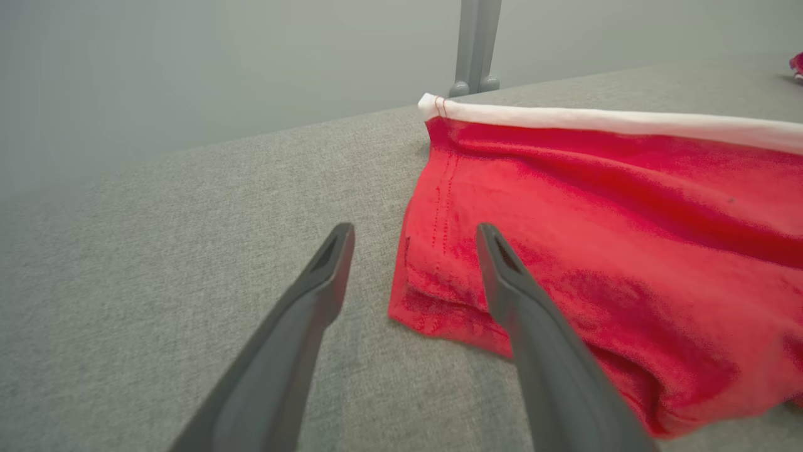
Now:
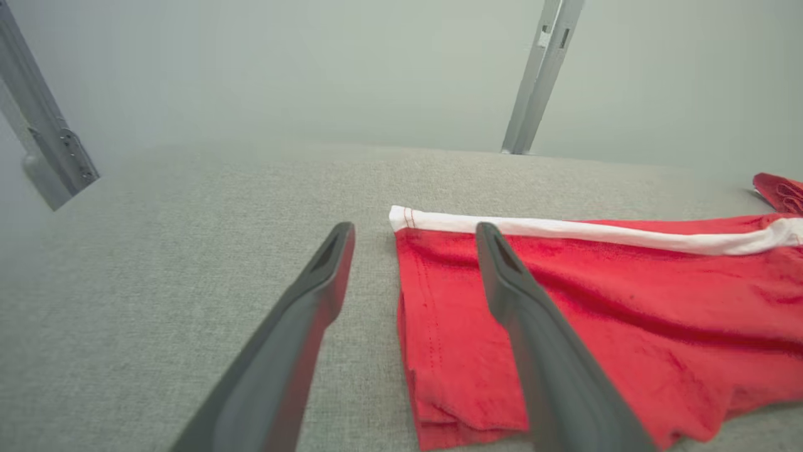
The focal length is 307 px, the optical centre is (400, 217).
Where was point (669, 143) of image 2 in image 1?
[648, 31]
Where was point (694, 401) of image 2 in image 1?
out of view
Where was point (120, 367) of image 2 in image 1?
out of view
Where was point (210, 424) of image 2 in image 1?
on the gripper
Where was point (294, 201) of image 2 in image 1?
[111, 320]
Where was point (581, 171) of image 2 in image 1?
[590, 100]
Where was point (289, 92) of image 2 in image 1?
[149, 76]
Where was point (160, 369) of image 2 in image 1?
out of view
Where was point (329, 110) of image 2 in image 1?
[217, 87]
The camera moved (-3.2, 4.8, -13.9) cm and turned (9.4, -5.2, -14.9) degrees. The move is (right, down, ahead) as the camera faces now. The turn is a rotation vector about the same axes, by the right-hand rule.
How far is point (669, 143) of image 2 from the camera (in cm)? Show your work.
Same point in image 1: (648, 31)
Lens distortion: too large to triangulate
Depth ≈ 72.3 cm
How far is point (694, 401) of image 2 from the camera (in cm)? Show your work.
Same point in image 1: out of view, so can't triangulate
Depth ≈ 14.3 cm
